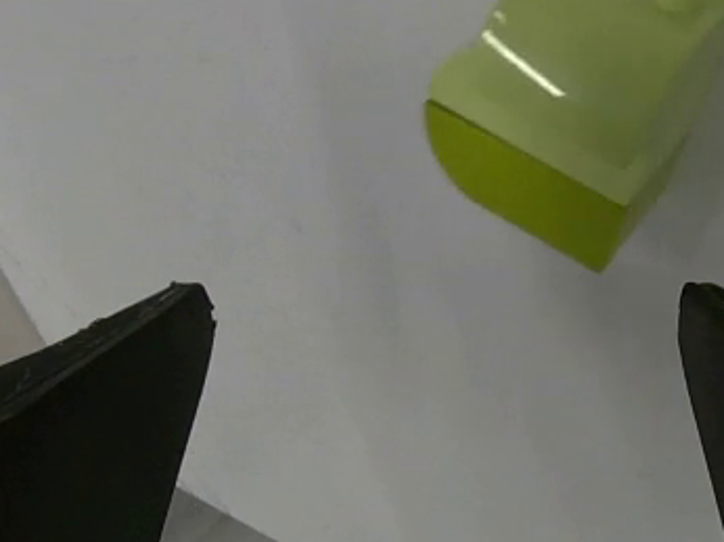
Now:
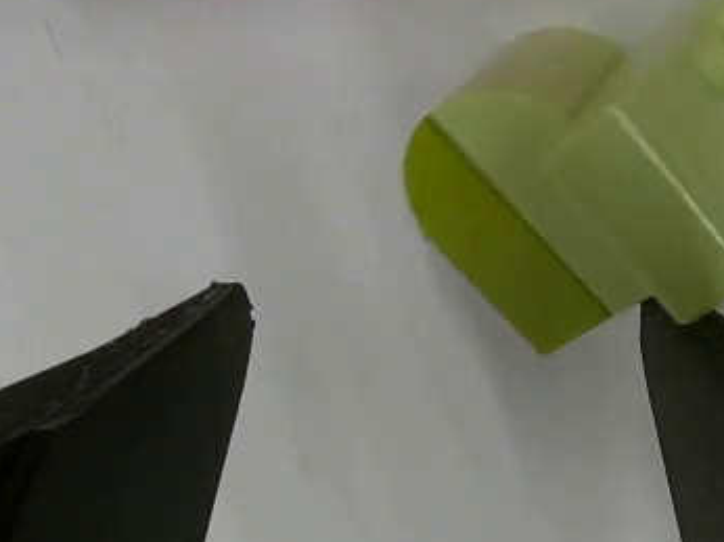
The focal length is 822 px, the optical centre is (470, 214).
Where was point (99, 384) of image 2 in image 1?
on the gripper
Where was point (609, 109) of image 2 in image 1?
moved
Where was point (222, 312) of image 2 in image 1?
on the gripper
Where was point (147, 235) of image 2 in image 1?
out of view
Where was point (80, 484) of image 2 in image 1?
on the gripper
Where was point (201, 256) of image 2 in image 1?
out of view
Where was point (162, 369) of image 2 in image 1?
on the gripper
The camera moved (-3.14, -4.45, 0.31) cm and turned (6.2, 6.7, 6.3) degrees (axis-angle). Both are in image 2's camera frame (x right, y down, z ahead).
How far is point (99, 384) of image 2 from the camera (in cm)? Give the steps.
In image 1: it moves with the camera, so can't triangulate
Depth ≈ 9.8 cm
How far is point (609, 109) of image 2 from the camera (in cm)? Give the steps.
In image 1: it moved, so can't triangulate
Depth ≈ 10.8 cm
